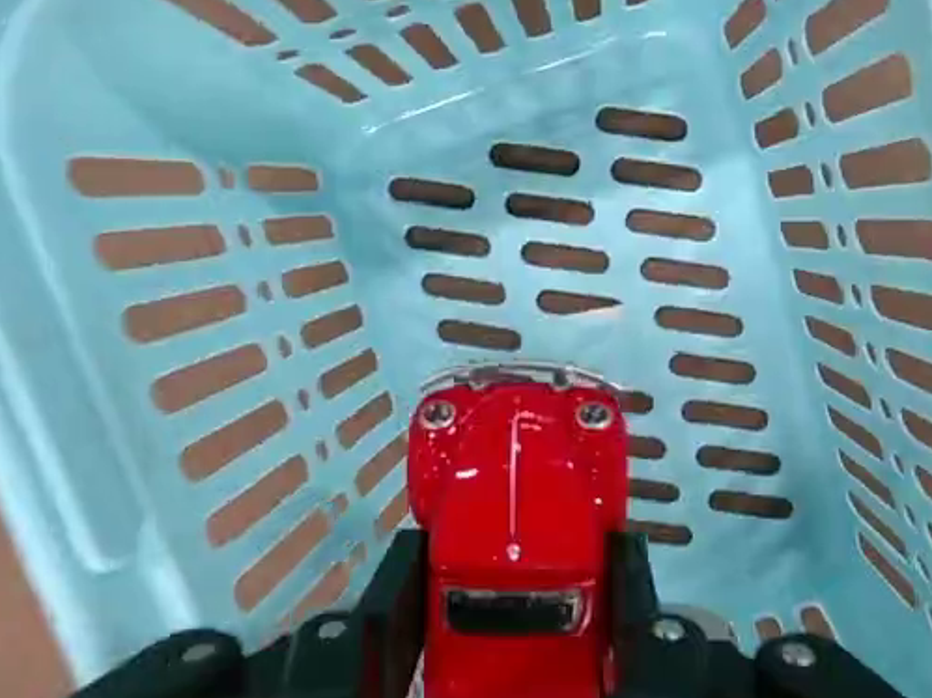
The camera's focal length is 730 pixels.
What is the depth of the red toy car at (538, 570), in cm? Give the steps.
True span ≈ 3.3 cm
Edge pixels: (426, 570), (609, 570)
Span in the image = 609 − 426 = 183 px
Depth = focal length × true span / span in the image = 730 × 3.3 / 183 = 13.2 cm
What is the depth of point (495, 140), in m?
0.31
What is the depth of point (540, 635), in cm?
12.7
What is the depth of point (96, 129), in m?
0.18
